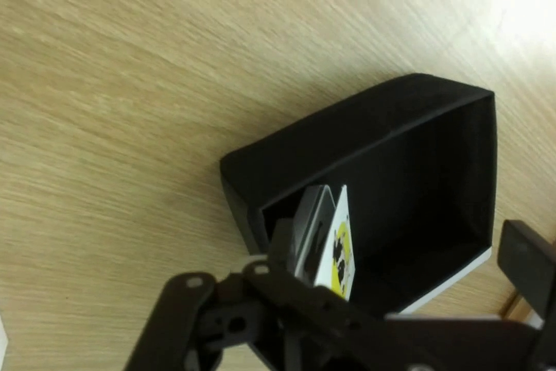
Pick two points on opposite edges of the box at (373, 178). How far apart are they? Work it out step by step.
True size: about 16.2 cm
Edges: (339, 102), (428, 300)
Size in pixels = sqrt((428 - 339)^2 + (300 - 102)^2) = 217 px
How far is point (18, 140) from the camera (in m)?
0.181
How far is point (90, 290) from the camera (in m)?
0.227
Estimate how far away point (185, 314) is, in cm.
9.4
